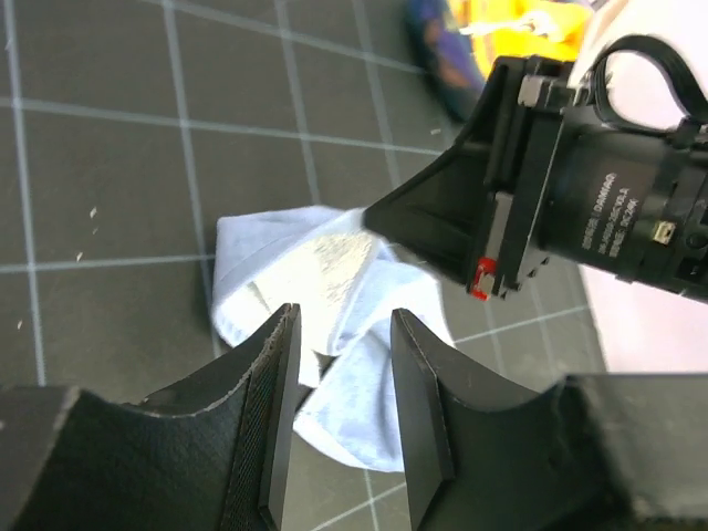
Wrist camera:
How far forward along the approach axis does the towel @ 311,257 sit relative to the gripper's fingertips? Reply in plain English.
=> The forward distance from the fingertips along the approach axis to the towel @ 311,257 is 11.6 centimeters.
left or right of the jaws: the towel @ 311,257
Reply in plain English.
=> The towel @ 311,257 is positioned to the gripper's left.
